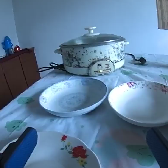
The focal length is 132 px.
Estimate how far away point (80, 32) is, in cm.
188.4
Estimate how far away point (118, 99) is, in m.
0.32
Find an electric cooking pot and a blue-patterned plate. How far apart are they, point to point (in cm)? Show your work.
Electric cooking pot: at (94, 55), depth ≈ 44.8 cm
Blue-patterned plate: at (73, 97), depth ≈ 35.8 cm
Offset across the image ≈ 15.4 cm
Depth offset = 44.8 - 35.8 = 9.0 cm
Straight-line distance = sqrt(offset across the image^2 + depth offset^2) = sqrt(15.4^2 + 9.0^2) = 17.8 cm
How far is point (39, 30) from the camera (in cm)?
206.5
